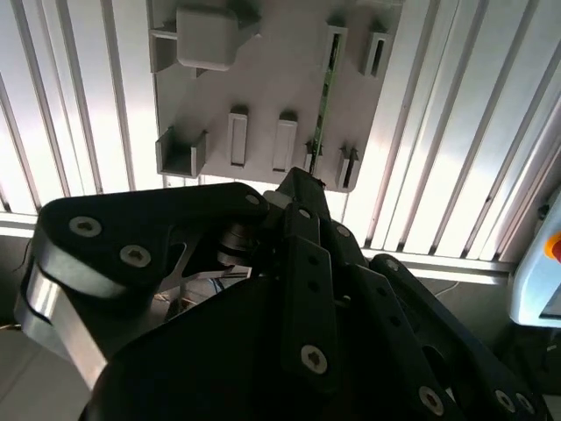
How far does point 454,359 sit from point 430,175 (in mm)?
305

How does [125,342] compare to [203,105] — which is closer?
[125,342]

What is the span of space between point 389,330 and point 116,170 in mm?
371

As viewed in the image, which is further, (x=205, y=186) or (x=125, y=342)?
(x=205, y=186)

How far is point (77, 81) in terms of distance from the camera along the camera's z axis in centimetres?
33.3

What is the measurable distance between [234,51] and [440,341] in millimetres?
167

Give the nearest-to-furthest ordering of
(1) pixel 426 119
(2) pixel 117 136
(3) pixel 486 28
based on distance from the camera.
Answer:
(3) pixel 486 28, (1) pixel 426 119, (2) pixel 117 136

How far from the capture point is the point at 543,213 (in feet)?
1.184

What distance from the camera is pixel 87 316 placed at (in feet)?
0.230

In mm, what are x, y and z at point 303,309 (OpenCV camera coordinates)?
(5, 23, 78)

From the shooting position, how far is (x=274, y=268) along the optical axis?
10.3 cm

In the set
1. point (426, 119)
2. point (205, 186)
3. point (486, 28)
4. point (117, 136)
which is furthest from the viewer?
point (117, 136)

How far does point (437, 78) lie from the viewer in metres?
0.316

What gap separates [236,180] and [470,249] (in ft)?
0.959

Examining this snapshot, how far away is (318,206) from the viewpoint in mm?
145

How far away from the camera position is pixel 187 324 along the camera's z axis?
0.229 ft

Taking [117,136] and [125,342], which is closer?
[125,342]

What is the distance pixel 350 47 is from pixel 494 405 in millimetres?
289

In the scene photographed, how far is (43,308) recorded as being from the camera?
0.258 feet

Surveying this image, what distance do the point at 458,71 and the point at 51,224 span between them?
13.62 inches

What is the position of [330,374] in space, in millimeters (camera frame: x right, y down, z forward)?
(10, 32, 65)

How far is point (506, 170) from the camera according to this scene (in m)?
0.361

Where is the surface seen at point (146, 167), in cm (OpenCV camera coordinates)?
(-14.4, -4.4, 37.8)
